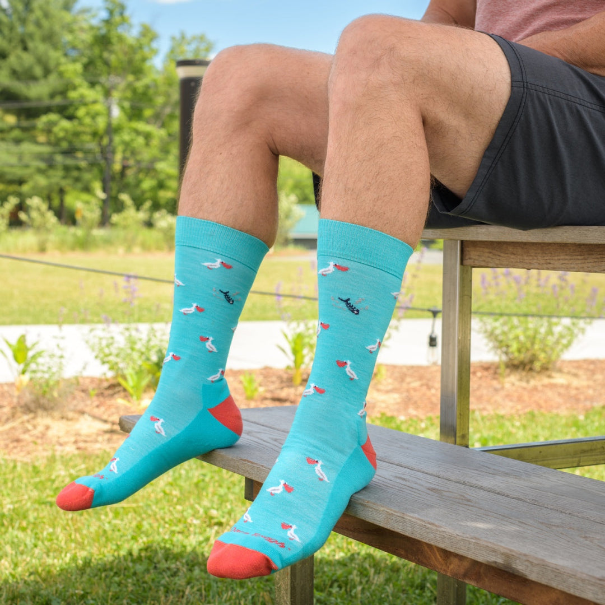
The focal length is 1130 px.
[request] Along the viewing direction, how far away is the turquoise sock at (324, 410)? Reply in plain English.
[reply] From where the picture was taken, the turquoise sock at (324, 410) is about 124.4 centimetres away.
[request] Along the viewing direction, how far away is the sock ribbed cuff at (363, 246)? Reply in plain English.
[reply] From where the picture was taken, the sock ribbed cuff at (363, 246) is about 123.2 centimetres away.
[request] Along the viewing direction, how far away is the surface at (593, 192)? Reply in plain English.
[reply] From where the picture was taken, the surface at (593, 192) is about 141.9 centimetres away.
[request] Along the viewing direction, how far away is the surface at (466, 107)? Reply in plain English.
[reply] From where the picture was taken, the surface at (466, 107) is about 128.7 centimetres away.
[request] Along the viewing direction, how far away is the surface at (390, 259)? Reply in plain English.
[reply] From where the picture was taken, the surface at (390, 259) is about 124.2 centimetres away.
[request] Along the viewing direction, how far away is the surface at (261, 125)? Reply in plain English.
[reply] From where the picture was taken, the surface at (261, 125) is about 149.8 centimetres away.
